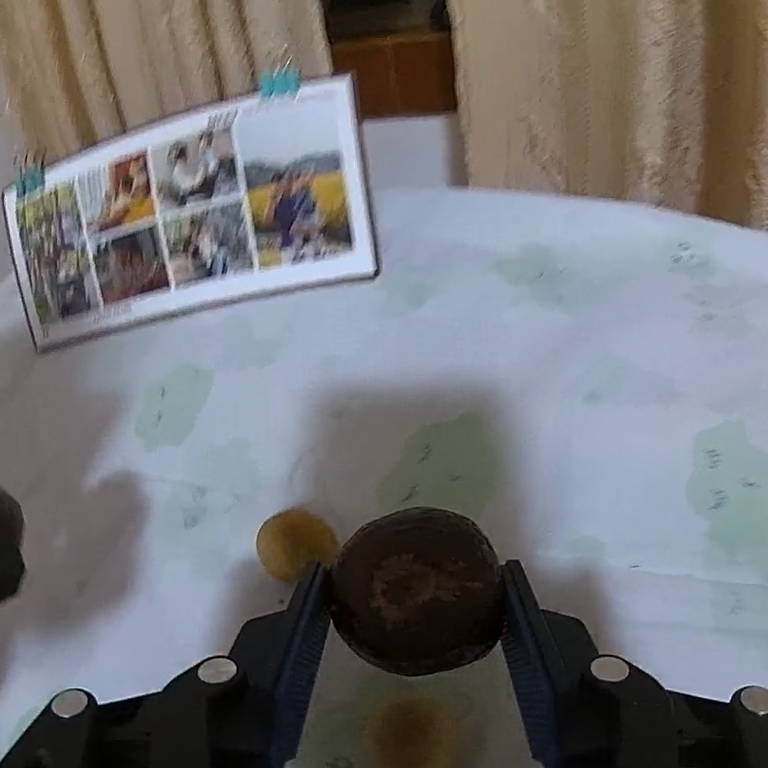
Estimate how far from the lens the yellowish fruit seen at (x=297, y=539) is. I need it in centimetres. 16.2
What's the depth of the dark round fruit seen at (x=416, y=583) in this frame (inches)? 4.2
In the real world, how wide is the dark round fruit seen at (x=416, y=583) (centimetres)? 3.8
